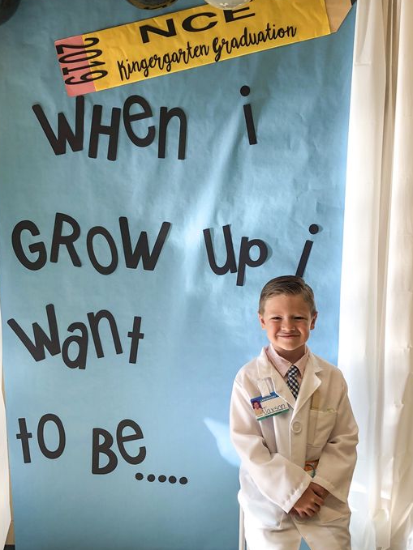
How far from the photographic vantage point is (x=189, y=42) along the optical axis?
2319 millimetres

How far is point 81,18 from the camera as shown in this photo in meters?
2.32

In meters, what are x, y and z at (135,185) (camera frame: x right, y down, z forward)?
(-0.25, -0.31, 2.41)

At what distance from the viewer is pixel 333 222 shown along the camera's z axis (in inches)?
95.4

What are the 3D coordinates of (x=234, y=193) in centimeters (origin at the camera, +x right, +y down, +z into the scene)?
(9, -28, 241)

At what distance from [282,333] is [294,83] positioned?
853mm

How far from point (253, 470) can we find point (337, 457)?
260 millimetres

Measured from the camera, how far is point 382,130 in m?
2.31

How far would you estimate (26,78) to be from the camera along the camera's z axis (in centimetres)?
236

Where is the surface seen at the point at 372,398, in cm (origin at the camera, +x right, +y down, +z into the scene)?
(57, 42, 240)

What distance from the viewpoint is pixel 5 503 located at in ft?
8.04

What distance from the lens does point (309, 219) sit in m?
2.42

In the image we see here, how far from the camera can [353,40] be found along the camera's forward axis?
232 centimetres

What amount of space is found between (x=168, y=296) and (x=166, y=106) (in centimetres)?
66

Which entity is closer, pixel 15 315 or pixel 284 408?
pixel 284 408

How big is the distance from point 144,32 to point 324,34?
593 millimetres

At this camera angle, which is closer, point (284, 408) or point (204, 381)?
point (284, 408)

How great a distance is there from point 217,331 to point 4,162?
95 centimetres

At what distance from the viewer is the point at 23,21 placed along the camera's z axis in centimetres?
232

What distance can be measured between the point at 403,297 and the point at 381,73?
28.8 inches

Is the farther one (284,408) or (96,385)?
(96,385)
